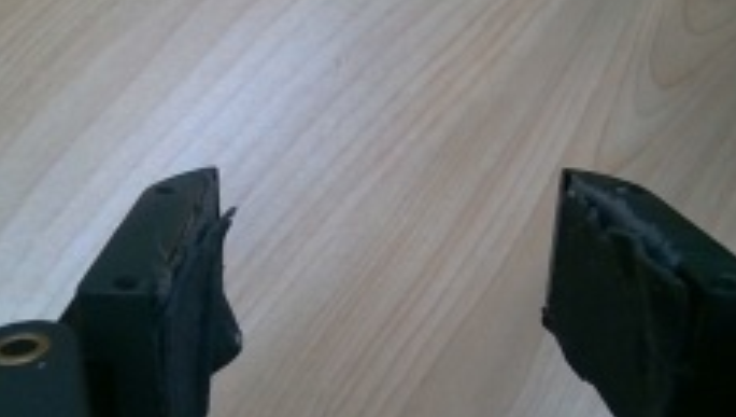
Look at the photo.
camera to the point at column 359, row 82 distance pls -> 20.5 centimeters
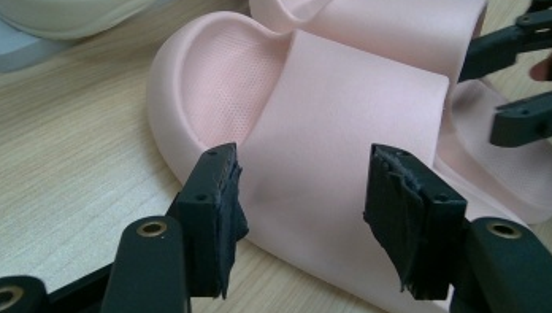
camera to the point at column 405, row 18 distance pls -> 18.8 centimeters
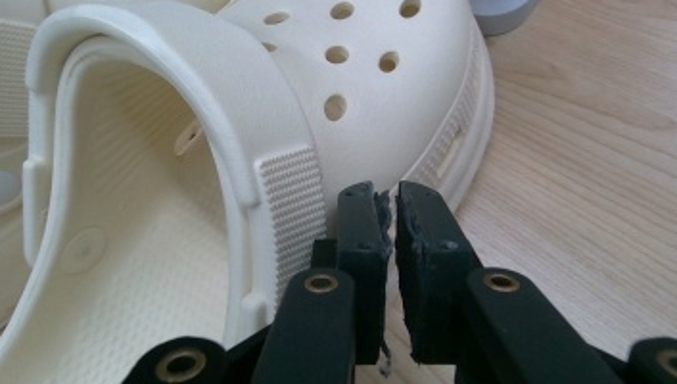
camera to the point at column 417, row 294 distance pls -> 7.7 centimeters
